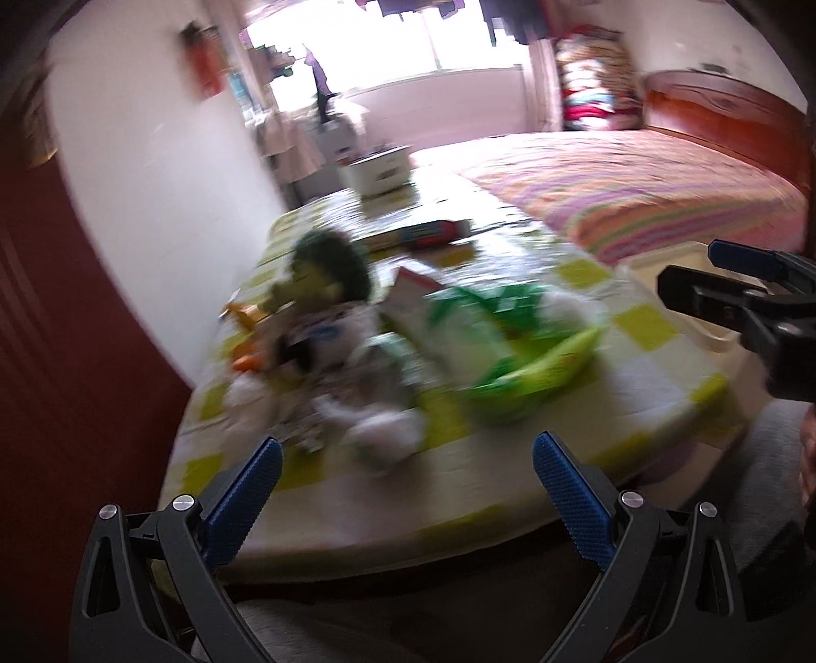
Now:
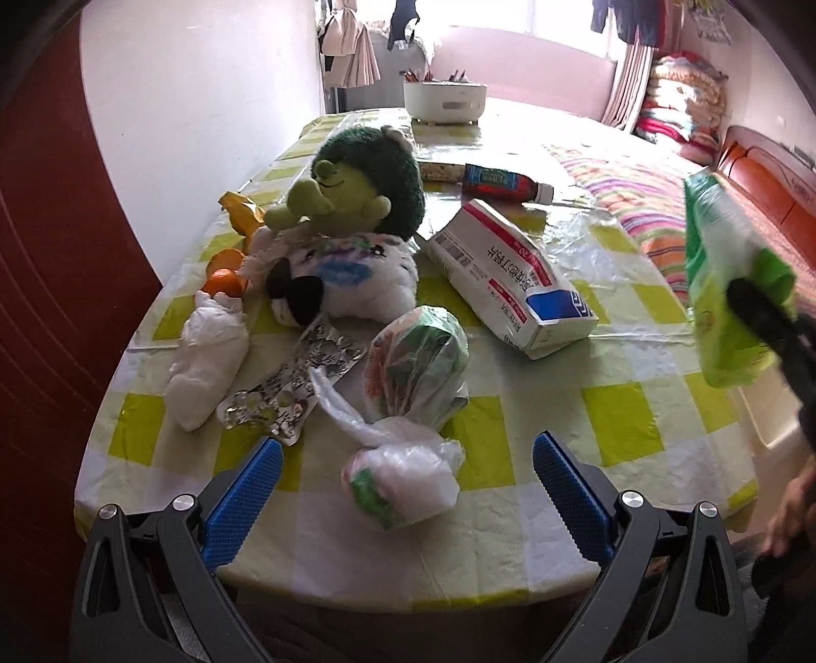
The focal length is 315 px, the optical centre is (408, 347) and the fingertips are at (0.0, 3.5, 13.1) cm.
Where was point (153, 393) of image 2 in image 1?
[209, 455]
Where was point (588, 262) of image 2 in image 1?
[514, 267]
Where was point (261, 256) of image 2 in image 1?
[267, 338]
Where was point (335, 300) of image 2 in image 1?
[323, 352]
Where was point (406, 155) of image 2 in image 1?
[345, 247]
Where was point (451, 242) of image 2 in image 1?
[395, 300]
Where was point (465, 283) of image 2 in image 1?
[411, 322]
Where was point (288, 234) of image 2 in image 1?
[281, 317]
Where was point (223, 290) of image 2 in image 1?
[248, 369]
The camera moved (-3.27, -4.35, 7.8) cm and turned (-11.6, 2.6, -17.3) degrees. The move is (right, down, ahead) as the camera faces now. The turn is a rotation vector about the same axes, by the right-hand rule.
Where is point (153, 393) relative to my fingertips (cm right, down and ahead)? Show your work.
Same point in image 1: (209, 455)
Lens distortion: significant, but it mostly cancels in the depth
Corrected for the turn = (209, 455) rotated by (11.6, -2.6, 17.3) degrees = (181, 326)
Shift in y = 326 - 393 = -67 px
Pixels from centre = 326 - 347 = -21 px
Depth = (focal length × move down - pixels from centre × move ahead) / shift = (315 × (-4.35) - (-21) × 7.8) / (-67) = (-1370.25 - (-163.8)) / (-67) = -1206.45 / (-67) = 18.0 cm
Right of the camera ≈ -19.6 cm
Down from the camera ≈ 3.6 cm
Offset = (right, down, depth) - fingertips = (-19.6, 3.6, 18.0) - (0.0, 3.5, 13.1) = (-19.6, 0.1, 4.9) cm
Between the fingers? no
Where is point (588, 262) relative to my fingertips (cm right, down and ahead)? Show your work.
Same point in image 1: (514, 267)
Lens distortion: too large to triangulate
Estimated depth ≈ 26.4 cm
Right of the camera ≈ 17.7 cm
Down from the camera ≈ -8.3 cm
Offset = (right, down, depth) - fingertips = (17.7, -8.3, 26.4) - (0.0, 3.5, 13.1) = (17.7, -11.8, 13.3) cm
Between the fingers? no
